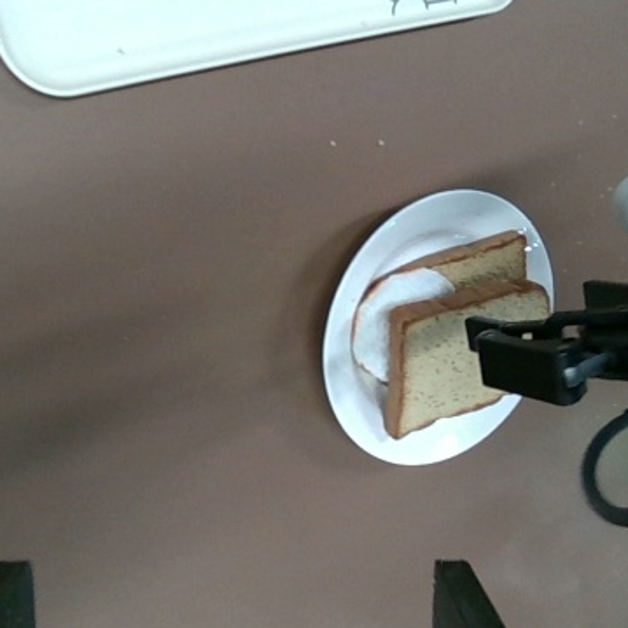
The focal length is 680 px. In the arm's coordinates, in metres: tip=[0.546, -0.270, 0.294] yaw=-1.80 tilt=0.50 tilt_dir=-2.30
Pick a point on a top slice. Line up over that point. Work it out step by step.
Top slice: at (448, 375)
Where the gripper would land: (53, 287)
Error right in the image: about 0.273 m
Error up in the image: about -0.096 m
Image right, in the arm's axes = (cos(yaw), sin(yaw)) = (cos(-1.80), sin(-1.80)) = (-0.227, -0.974)
Image up, in the arm's axes = (-sin(yaw), cos(yaw)) = (0.974, -0.227)
Move = error right * image right + error up * image up = 0.273 * (-0.227, -0.974) + (-0.096) * (0.974, -0.227) = (-0.155, -0.244) m
Target = tip + move = (0.546, -0.270) + (-0.155, -0.244) = (0.391, -0.514) m
Length of the move = sqrt((-0.155)^2 + (-0.244)^2) = 0.289 m
Lined up already (within 0.02 m)? 0.289 >= 0.02, so no
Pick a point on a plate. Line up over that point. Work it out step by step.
Plate: at (352, 389)
Where the gripper would land: (53, 287)
Error right in the image: about 0.206 m
Error up in the image: about -0.106 m
Image right, in the arm's axes = (cos(yaw), sin(yaw)) = (cos(-1.80), sin(-1.80)) = (-0.227, -0.974)
Image up, in the arm's axes = (-sin(yaw), cos(yaw)) = (0.974, -0.227)
Move = error right * image right + error up * image up = 0.206 * (-0.227, -0.974) + (-0.106) * (0.974, -0.227) = (-0.150, -0.177) m
Target = tip + move = (0.546, -0.270) + (-0.150, -0.177) = (0.396, -0.447) m
Length of the move = sqrt((-0.150)^2 + (-0.177)^2) = 0.232 m
Lined up already (within 0.02 m)? 0.232 >= 0.02, so no
